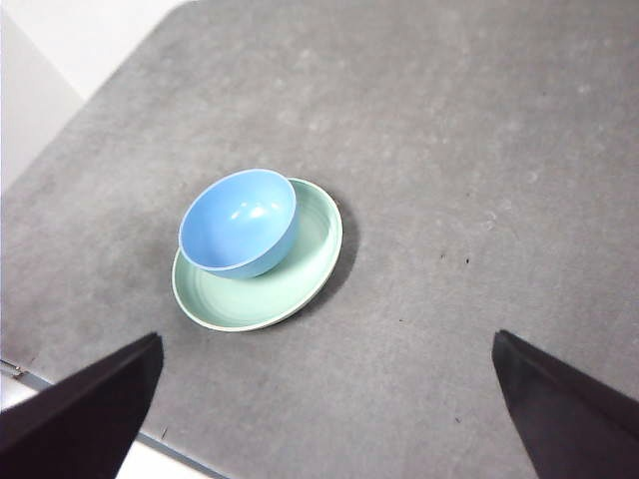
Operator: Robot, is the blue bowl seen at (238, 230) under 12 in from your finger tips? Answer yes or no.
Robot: No.
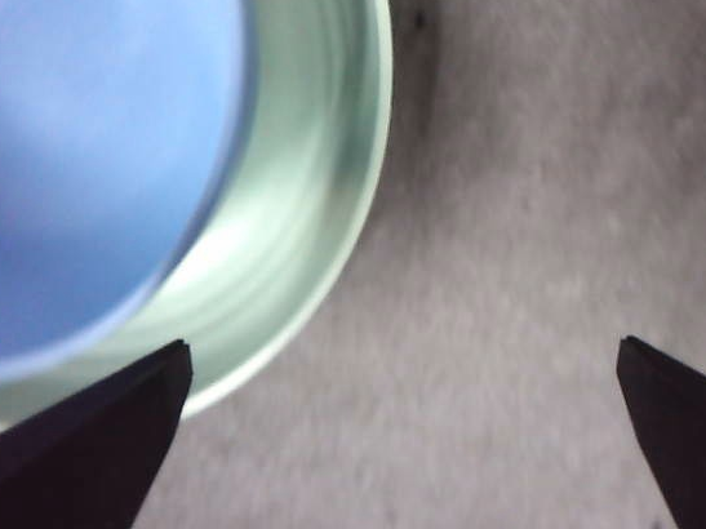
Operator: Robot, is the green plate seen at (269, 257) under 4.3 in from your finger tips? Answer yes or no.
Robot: Yes.
